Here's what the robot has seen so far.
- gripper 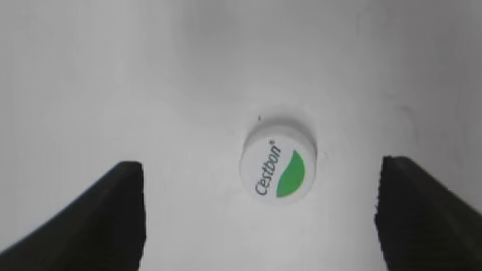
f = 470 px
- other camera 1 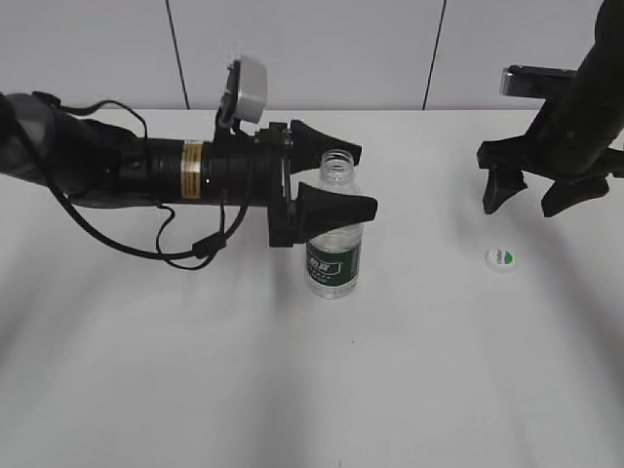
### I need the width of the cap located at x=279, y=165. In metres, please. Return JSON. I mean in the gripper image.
{"value_m": 0.030}

